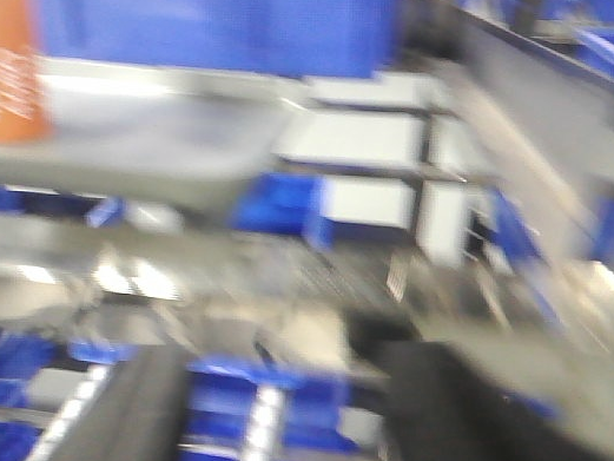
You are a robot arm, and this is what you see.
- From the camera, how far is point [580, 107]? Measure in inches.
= 15.7
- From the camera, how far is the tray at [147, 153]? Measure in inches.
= 12.7
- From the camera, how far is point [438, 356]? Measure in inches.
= 4.3
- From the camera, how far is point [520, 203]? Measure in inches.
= 14.8
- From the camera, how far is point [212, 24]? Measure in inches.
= 23.0
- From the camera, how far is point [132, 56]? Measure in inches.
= 23.9
